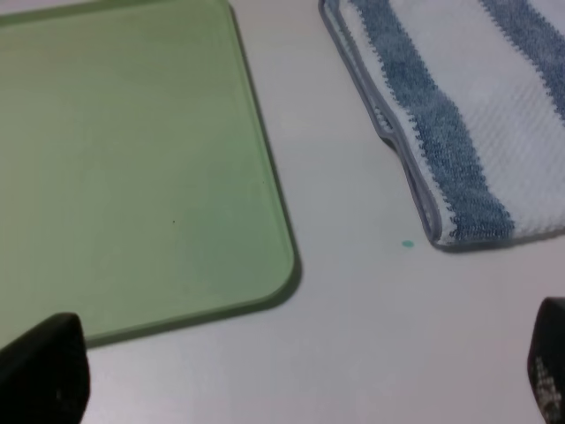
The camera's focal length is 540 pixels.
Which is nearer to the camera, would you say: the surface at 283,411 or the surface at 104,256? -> the surface at 283,411
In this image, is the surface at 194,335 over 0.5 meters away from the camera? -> nope
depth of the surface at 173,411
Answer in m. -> 0.348 meters
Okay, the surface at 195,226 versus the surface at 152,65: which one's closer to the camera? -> the surface at 195,226
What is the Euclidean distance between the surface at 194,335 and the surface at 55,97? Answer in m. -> 0.282 meters
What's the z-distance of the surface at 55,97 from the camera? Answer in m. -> 0.512 meters
